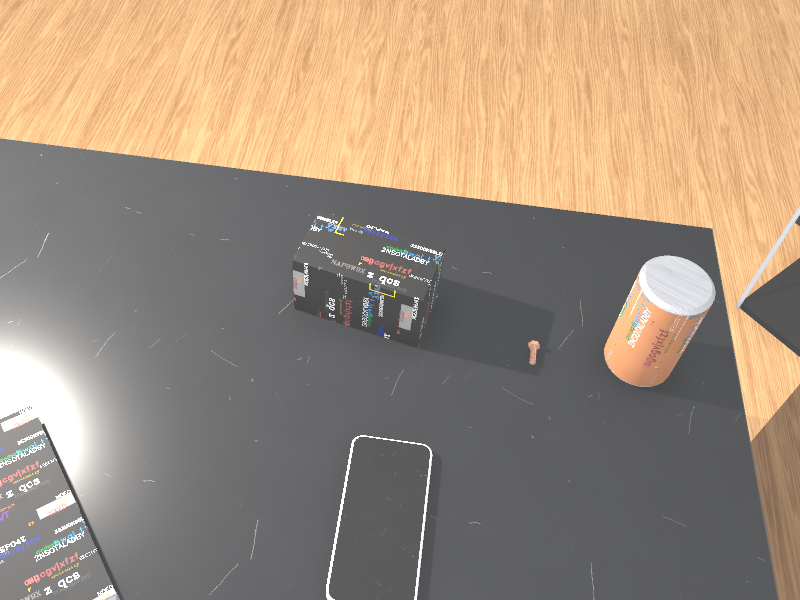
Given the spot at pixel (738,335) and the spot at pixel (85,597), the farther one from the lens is the spot at pixel (738,335).
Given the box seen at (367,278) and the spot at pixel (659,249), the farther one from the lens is the spot at pixel (659,249).
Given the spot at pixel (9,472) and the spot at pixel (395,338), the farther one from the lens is the spot at pixel (395,338).
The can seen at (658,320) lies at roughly 28.0 in from the camera.
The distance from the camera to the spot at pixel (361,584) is 25.5 in.
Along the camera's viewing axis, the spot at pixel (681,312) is 27.4 in out.
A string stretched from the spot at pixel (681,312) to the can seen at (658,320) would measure 0.9 in.
